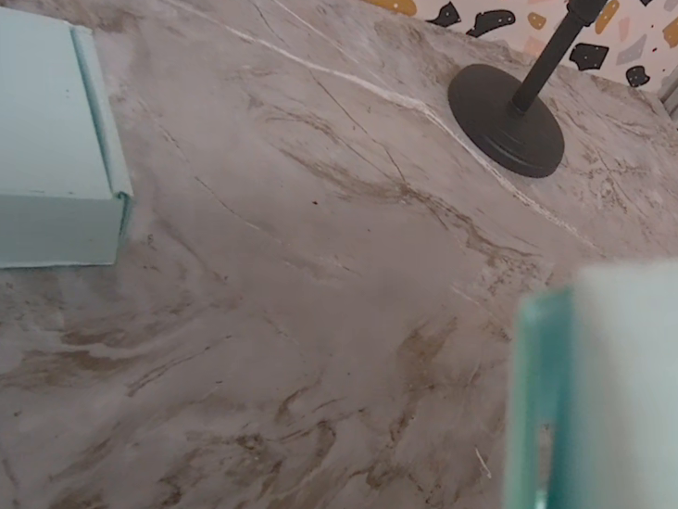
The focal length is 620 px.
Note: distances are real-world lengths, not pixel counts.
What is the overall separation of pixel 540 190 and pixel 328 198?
0.20 meters

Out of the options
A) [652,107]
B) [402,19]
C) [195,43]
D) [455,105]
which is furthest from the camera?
[652,107]

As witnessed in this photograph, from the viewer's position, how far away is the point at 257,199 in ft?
1.31

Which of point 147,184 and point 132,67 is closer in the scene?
point 147,184

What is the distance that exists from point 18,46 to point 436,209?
235 millimetres

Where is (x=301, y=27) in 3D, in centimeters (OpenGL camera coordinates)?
(-1.9, 15.4, -52.2)

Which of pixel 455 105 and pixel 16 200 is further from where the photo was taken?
pixel 455 105

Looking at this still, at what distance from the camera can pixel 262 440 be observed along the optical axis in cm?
31.0

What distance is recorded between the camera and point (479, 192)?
489 mm

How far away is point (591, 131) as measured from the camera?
0.63 m

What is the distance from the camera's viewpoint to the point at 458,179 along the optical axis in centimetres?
48.7

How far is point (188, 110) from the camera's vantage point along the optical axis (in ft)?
1.40

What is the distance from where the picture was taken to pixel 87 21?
43.8cm

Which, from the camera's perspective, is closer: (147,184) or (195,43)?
(147,184)

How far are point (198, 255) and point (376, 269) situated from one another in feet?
0.32

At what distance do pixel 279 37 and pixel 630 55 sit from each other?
474mm

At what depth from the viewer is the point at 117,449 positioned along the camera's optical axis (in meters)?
0.29

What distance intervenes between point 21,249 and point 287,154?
161mm

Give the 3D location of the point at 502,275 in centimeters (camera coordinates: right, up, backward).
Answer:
(11.7, -1.4, -44.1)

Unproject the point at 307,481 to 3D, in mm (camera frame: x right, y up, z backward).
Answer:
(-13, -100, -304)

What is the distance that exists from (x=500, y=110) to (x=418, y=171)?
0.12 meters

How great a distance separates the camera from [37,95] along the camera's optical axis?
0.33m

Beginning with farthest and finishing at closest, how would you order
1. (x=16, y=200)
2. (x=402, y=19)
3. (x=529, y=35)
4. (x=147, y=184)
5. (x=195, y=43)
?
(x=529, y=35), (x=402, y=19), (x=195, y=43), (x=147, y=184), (x=16, y=200)
